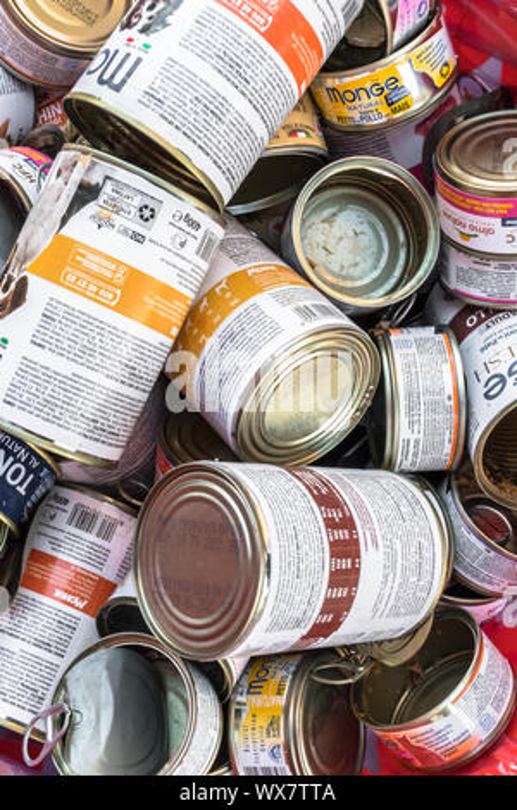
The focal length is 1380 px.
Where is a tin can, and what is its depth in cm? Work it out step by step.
Position in the image: (286, 559)
Edges: (135, 566), (448, 552)
Apparent size = sqrt((448 - 135)^2 + (566 - 552)^2) = 313 px
Actual size ≈ 11.9 cm
Distance from the camera = focal length * actual size / apparent size = 1380 * 11.9 / 313 = 52.5 cm
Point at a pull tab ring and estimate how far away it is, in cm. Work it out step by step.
Position in the image: (49, 733)
Edges: (26, 764), (64, 704)
Apparent size = sqrt((64 - 26)^2 + (764 - 704)^2) = 71 px
Actual size ≈ 2.9 cm
Distance from the camera = focal length * actual size / apparent size = 1380 * 2.9 / 71 = 56.4 cm
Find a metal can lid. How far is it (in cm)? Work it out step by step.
Position in the image: (200, 560)
Edges: (199, 464), (200, 659)
Apparent size = sqrt((200 - 199)^2 + (659 - 464)^2) = 195 px
Actual size ≈ 7.3 cm
Distance from the camera = focal length * actual size / apparent size = 1380 * 7.3 / 195 = 51.7 cm
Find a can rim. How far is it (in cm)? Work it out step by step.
Position in the image: (150, 138)
Edges: (66, 97), (223, 205)
Apparent size = sqrt((223 - 66)^2 + (205 - 97)^2) = 191 px
Actual size ≈ 7.5 cm
Distance from the camera = focal length * actual size / apparent size = 1380 * 7.5 / 191 = 54.2 cm
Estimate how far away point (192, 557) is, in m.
0.527
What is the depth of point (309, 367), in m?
0.570
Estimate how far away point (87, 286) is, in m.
0.532
